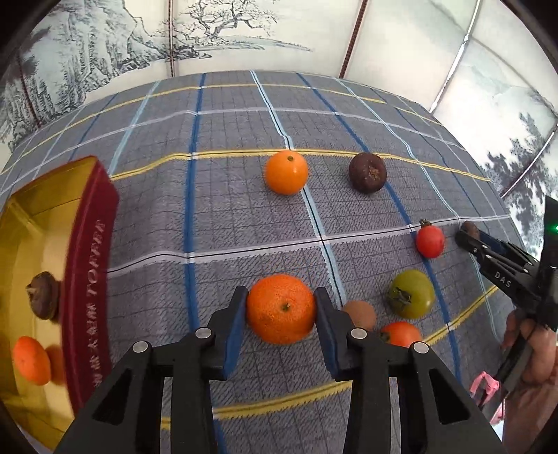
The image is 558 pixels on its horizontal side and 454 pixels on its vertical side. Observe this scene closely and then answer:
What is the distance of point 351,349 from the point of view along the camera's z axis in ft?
0.228

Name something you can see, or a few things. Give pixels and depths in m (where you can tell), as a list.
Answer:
- green persimmon [412, 294]: 0.124 m
- red tomato [430, 240]: 0.161 m
- large orange [281, 308]: 0.098 m
- brown kiwi [361, 313]: 0.123 m
- red-orange fruit [401, 334]: 0.111 m
- dark fruit [43, 295]

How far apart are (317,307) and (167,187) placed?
6.24 inches

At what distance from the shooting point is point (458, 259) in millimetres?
184

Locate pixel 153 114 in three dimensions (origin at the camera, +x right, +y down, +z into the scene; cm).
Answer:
(-18.8, -18.2, 23.9)

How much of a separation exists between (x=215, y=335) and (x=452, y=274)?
0.232 m

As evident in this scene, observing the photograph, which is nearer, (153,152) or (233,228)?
(233,228)

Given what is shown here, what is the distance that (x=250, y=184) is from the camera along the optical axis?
0.619ft

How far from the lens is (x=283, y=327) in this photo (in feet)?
0.320

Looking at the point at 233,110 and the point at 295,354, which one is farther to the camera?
the point at 233,110

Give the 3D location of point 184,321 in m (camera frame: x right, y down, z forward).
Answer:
(-0.061, 0.055, 0.120)

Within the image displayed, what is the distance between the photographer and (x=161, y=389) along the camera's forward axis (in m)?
0.056

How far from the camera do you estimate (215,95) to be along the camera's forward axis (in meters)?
0.280

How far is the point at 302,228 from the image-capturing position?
17.3 cm

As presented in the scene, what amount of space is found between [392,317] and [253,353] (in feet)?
0.357

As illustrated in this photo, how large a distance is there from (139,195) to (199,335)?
155mm

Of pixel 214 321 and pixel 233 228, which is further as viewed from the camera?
pixel 233 228

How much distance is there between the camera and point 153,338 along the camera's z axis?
103 millimetres
